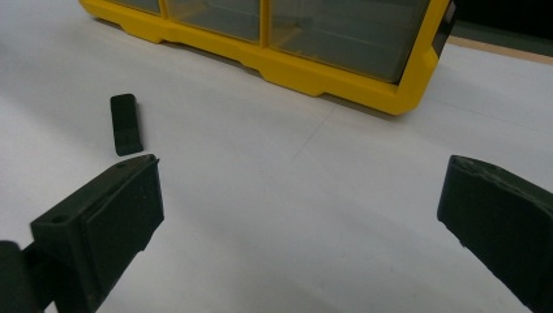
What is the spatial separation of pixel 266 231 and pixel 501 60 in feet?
1.120

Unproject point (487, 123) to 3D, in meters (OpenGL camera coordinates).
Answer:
(0.169, 0.027, -0.224)

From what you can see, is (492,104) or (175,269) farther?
(492,104)

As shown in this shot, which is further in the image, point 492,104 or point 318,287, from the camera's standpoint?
point 492,104

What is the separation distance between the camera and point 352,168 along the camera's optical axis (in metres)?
0.183

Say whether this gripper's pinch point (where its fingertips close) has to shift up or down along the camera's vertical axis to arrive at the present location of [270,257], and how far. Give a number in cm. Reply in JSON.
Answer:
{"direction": "down", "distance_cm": 4.0}

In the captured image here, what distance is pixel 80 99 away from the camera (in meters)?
0.227

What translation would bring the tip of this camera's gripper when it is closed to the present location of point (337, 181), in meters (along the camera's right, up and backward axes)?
(0.029, -0.007, -0.062)

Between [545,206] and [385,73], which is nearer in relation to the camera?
[545,206]

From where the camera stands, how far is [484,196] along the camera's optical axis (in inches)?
2.92

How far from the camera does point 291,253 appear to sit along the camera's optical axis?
0.457 ft

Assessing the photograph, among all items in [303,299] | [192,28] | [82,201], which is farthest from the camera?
[192,28]

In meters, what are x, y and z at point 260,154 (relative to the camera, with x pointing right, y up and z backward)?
(-0.010, 0.002, -0.189)

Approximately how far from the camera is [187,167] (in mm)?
178

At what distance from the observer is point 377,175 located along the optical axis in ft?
0.588

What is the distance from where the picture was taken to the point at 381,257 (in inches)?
5.47

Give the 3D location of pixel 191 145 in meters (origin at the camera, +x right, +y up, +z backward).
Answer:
(-0.057, 0.008, -0.194)

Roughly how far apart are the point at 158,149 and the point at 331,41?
149 millimetres

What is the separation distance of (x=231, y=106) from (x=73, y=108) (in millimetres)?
122

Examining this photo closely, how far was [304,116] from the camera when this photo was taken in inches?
8.72

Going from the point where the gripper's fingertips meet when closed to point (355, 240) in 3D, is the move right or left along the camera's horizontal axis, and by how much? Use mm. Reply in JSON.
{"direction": "right", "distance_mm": 32}

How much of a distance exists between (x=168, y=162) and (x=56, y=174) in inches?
2.59

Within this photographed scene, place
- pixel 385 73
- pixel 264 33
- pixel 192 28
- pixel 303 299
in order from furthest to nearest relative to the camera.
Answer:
pixel 192 28
pixel 264 33
pixel 385 73
pixel 303 299

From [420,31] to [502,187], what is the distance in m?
0.138

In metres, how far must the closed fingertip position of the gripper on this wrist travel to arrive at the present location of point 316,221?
0.050

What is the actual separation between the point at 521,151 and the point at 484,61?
0.158m

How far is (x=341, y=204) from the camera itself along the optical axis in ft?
0.532
